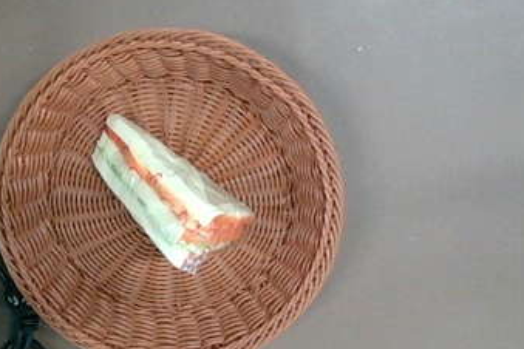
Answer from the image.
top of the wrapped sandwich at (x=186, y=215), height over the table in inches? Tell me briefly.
It reaches 5.3 inches.

